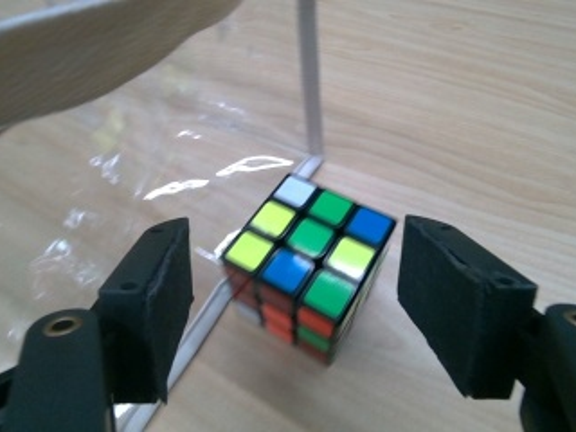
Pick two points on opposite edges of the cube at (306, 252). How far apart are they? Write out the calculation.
True size ≈ 7.4 cm
Edges: (267, 329), (337, 193)
Apparent size = √((337 - 267)² + (329 - 193)²) = 153 px
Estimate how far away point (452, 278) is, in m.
0.077
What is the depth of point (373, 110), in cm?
29.7
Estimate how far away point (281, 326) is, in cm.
18.3
